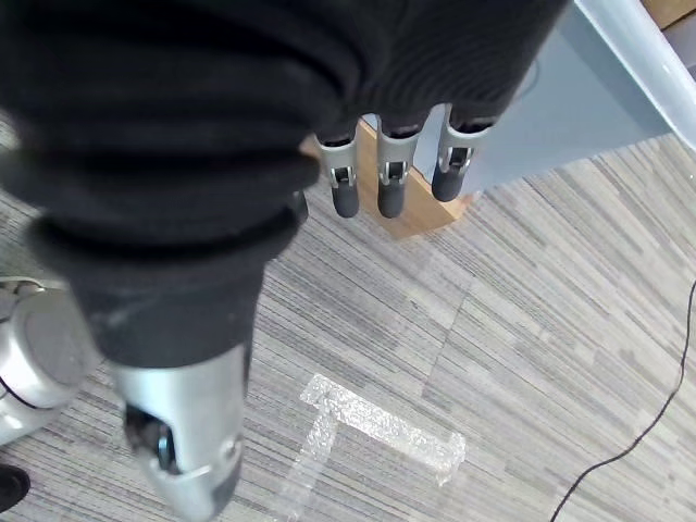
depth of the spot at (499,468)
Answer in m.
Its depth is about 0.885 metres.
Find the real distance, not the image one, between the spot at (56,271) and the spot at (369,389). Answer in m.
They're about 0.768 metres apart.
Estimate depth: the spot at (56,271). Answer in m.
Around 0.074 metres.
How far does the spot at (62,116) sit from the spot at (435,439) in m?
Straight line: 0.924 metres.
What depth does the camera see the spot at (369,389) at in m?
The spot at (369,389) sits about 0.783 metres away.
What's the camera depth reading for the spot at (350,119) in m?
I'd estimate 0.099 metres.
